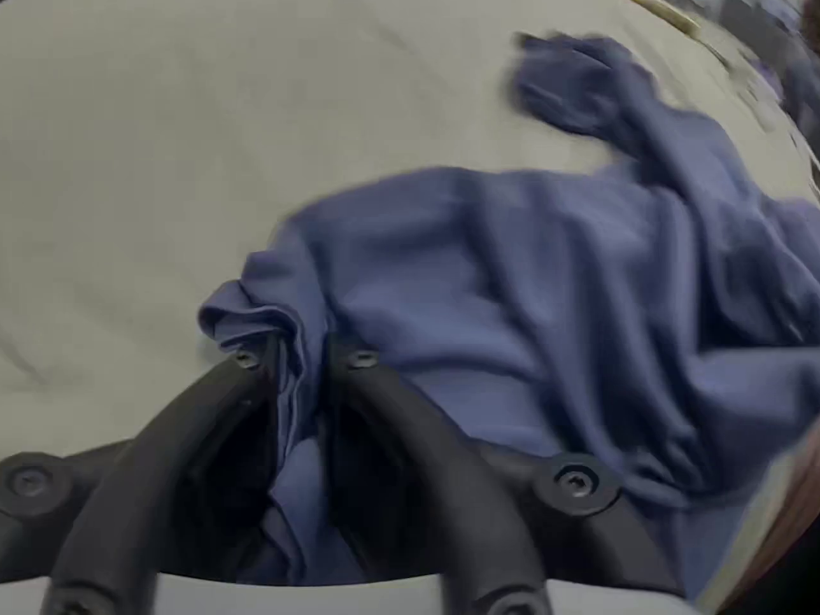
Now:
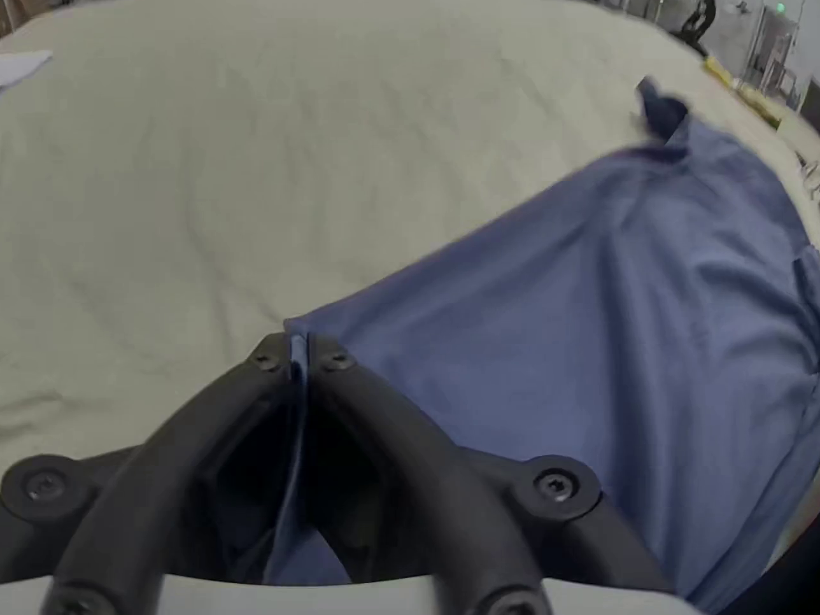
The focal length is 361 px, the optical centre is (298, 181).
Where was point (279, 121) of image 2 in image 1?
[52, 127]
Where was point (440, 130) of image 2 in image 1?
[224, 97]
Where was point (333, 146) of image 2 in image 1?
[93, 146]
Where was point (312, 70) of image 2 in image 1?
[106, 58]
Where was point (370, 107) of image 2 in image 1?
[150, 88]
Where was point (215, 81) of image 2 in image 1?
[13, 94]
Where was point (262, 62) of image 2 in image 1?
[62, 60]
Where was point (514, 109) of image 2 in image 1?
[334, 53]
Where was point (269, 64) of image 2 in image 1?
[67, 61]
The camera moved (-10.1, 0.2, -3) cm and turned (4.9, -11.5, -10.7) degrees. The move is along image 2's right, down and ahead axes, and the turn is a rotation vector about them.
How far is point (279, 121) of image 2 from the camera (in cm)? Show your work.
In image 1: (52, 127)
Lens distortion: too large to triangulate
Depth by eye ≈ 27.1 cm
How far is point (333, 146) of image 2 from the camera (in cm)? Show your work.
In image 1: (93, 146)
Lens distortion: too large to triangulate
Depth by eye ≈ 24.6 cm
